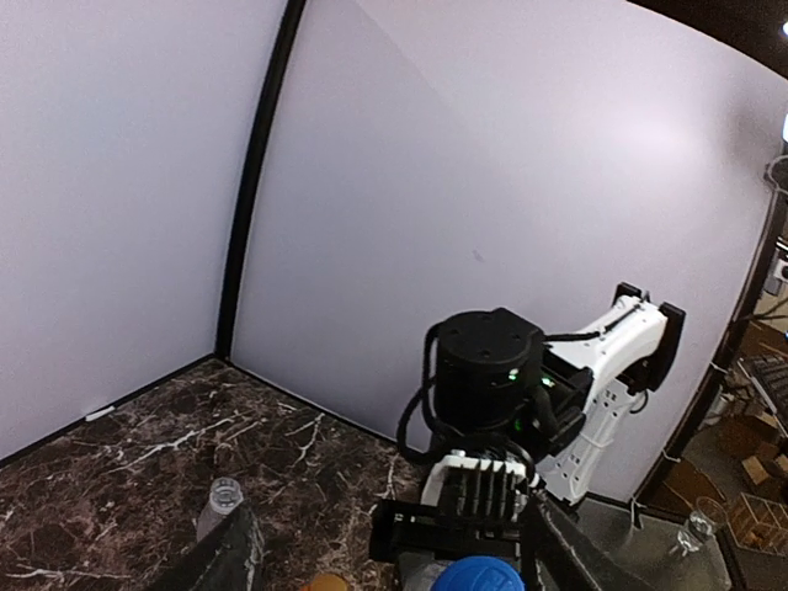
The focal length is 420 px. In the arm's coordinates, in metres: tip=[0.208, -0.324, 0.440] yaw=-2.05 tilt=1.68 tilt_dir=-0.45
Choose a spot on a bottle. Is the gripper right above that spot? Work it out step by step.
Bottle: pixel (225, 498)
Where the gripper would land: below the picture
Gap right in the picture ~ -0.099 m
Gap up in the picture ~ 0.199 m
Picture right, in the arm's axes = (cos(yaw), sin(yaw)) = (cos(-2.05), sin(-2.05)) = (-0.461, -0.887)
Picture up, in the arm's axes = (-sin(yaw), cos(yaw)) = (0.887, -0.461)
Move = gap right * picture right + gap up * picture up = -0.099 * (-0.461, -0.887) + 0.199 * (0.887, -0.461) = (0.222, -0.004) m
Goal = tip + move = (0.208, -0.324) + (0.222, -0.004) = (0.430, -0.328) m
Distance to move = sqrt(0.222**2 + (-0.004)**2) = 0.222 m
Lined up (within 0.02 m)? 0.222 >= 0.02, so no
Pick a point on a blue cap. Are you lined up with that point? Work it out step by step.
Blue cap: pixel (474, 573)
Where the gripper would land: below the picture
Gap right in the picture ~ 0.033 m
Gap up in the picture ~ 0.007 m
Picture right, in the arm's axes = (cos(yaw), sin(yaw)) = (cos(-2.05), sin(-2.05)) = (-0.461, -0.887)
Picture up, in the arm's axes = (-sin(yaw), cos(yaw)) = (0.887, -0.461)
Move = gap right * picture right + gap up * picture up = 0.033 * (-0.461, -0.887) + 0.007 * (0.887, -0.461) = (-0.009, -0.032) m
Goal = tip + move = (0.208, -0.324) + (-0.009, -0.032) = (0.199, -0.356) m
Distance to move = sqrt((-0.009)**2 + (-0.032)**2) = 0.033 m
Lined up (within 0.02 m)? 0.033 >= 0.02, so no
